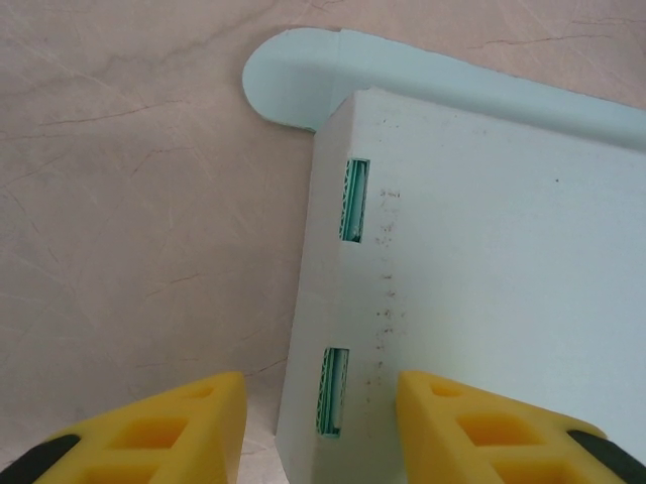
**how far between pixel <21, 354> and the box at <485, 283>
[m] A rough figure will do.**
0.13 m

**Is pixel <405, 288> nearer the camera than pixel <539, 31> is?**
yes

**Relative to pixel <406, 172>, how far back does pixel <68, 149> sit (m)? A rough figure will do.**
0.02 m

